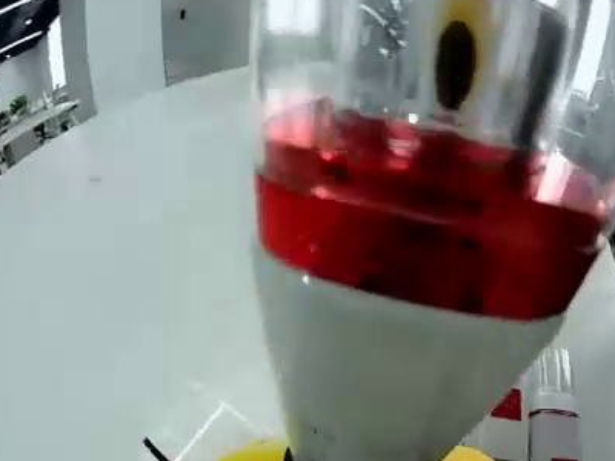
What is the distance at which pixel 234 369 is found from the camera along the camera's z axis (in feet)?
0.496

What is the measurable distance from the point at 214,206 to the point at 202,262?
7.4 cm

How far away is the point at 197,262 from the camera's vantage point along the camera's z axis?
22.1cm

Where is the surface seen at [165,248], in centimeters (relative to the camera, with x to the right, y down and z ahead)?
(-11.1, 1.0, 23.7)

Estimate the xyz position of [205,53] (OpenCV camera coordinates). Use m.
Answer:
(-1.022, -1.755, 2.717)

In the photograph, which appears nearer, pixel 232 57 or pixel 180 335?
pixel 180 335

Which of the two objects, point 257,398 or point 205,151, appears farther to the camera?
point 205,151

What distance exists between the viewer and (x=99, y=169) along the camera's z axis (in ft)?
1.320

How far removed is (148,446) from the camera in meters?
0.114

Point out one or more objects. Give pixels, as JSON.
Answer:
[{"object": "round white table", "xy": [57, 351]}]

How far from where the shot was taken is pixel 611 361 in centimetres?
12.9

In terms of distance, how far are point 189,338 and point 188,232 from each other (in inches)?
4.17

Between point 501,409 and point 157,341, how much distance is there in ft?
0.587

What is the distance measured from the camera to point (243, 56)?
261.6cm

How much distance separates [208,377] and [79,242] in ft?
0.698

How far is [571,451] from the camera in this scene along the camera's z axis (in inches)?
2.91

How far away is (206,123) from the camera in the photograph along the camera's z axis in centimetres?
50.9

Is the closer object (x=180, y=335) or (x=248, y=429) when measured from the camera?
(x=248, y=429)
